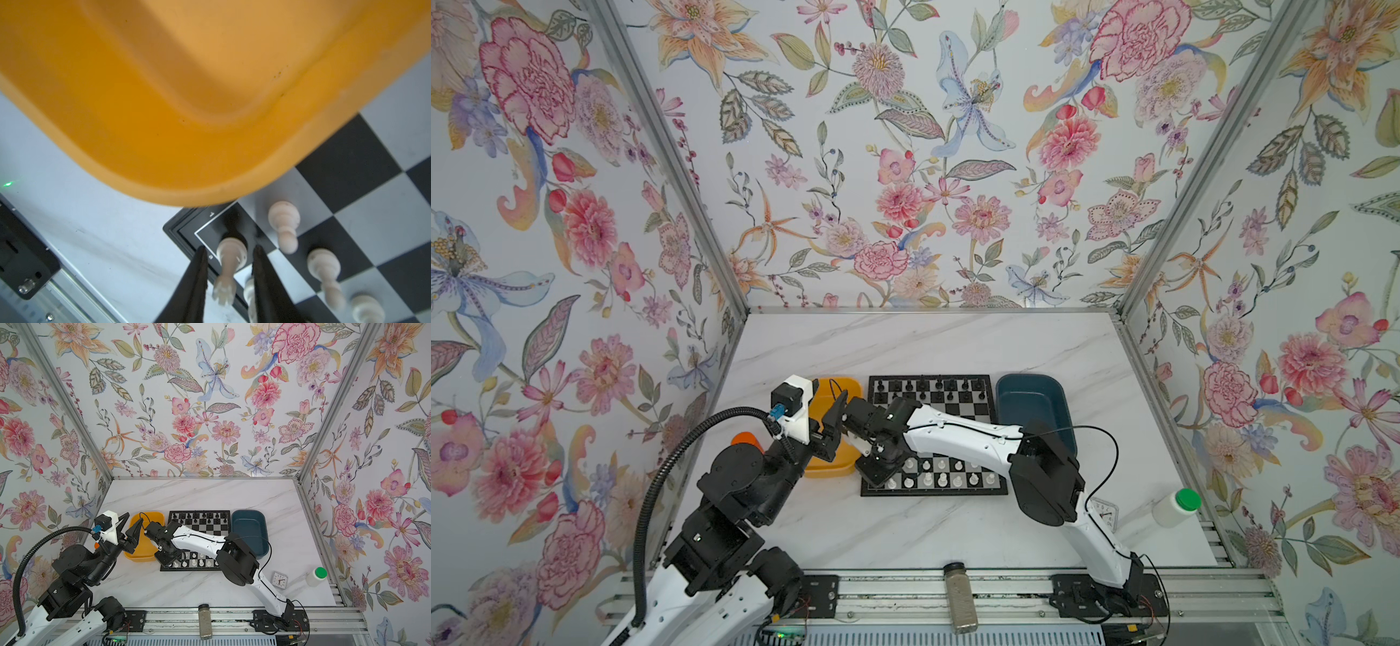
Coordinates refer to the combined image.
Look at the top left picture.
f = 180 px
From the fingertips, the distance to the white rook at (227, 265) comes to 0.5 cm.
